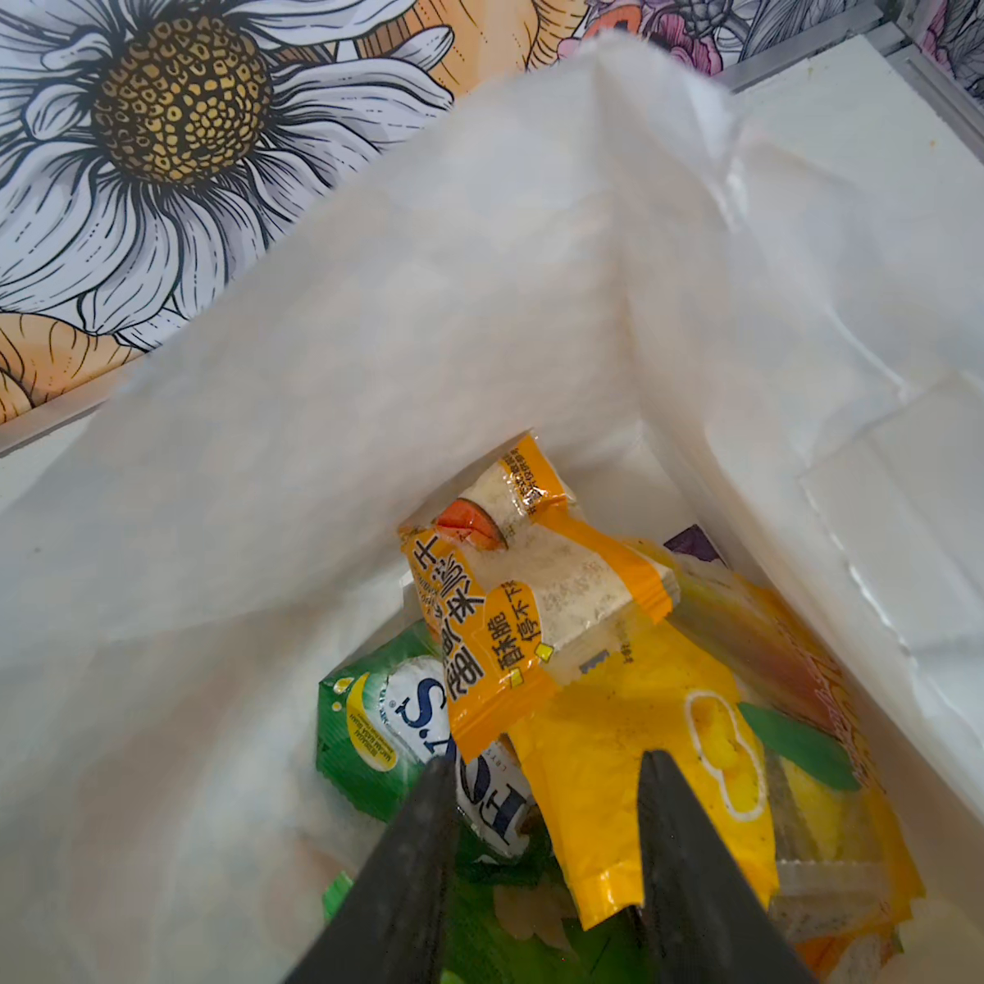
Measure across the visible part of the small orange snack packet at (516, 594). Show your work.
Real size ≈ 7.5 cm
Opposite edges: (448, 502), (577, 677)
Size in the image = sqrt((577 - 448)^2 + (677 - 502)^2) = 217 px
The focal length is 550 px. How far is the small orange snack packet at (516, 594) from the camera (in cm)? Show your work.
Distance = focal length * real size / size in the image = 550 * 7.5 / 217 = 19.0 cm
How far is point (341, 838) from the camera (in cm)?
20.5
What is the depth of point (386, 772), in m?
0.221
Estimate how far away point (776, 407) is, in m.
0.106
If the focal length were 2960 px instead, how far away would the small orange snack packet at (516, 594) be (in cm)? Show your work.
Distance = focal length * real size / size in the image = 2960 * 7.5 / 217 = 102.3 cm
